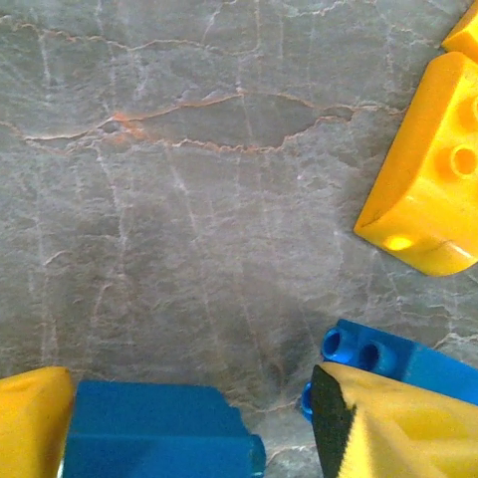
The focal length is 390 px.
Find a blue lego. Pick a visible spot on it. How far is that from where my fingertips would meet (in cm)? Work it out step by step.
Where the fingertips would meet: pixel (188, 384), depth ≈ 9.4 cm
Blue lego: pixel (131, 430), depth ≈ 7.6 cm
Forward = object depth − fingertip depth = 7.6 − 9.4 = -1.8 cm
Right of the fingertips ≈ -1.1 cm
Down from the fingertips ≈ 0.2 cm
Straight-line distance = √(forward² + right² + down²) = √((-1.8)² + (-1.1)² + 0.2²) = 2.1 cm
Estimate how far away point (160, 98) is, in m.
0.111
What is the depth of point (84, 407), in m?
0.086
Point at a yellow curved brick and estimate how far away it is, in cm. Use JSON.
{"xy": [434, 211], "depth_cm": 10.6}
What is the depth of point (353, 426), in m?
0.068
